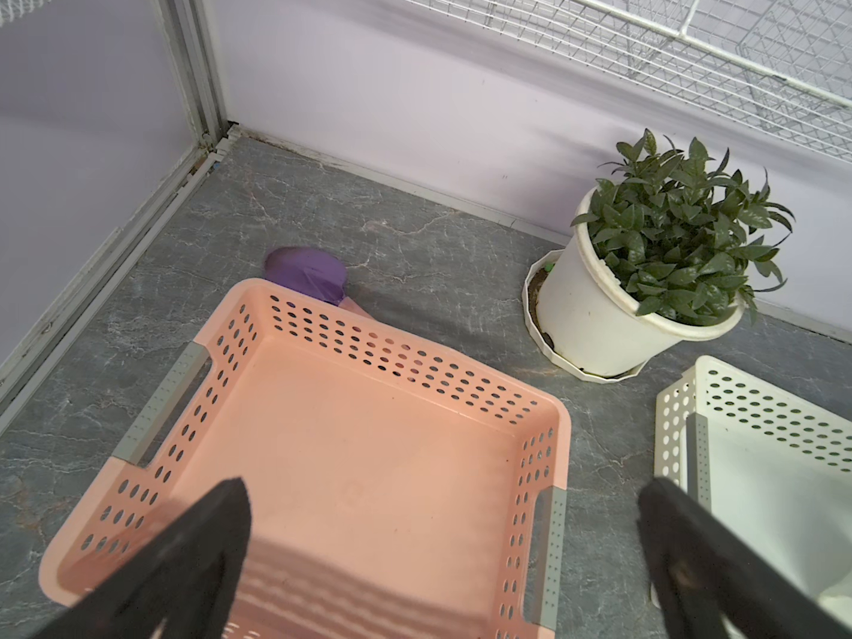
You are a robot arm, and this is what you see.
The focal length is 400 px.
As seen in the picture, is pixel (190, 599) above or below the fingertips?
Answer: Below.
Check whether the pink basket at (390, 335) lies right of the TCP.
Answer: No.
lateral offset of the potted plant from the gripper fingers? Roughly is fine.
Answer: 21 cm right.
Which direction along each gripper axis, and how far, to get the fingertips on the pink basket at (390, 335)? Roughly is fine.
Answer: 4 cm left; 11 cm down; 22 cm forward.
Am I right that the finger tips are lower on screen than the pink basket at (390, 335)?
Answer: Yes.
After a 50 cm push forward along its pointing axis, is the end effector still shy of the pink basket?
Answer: No.
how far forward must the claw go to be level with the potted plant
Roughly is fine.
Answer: Around 29 cm.
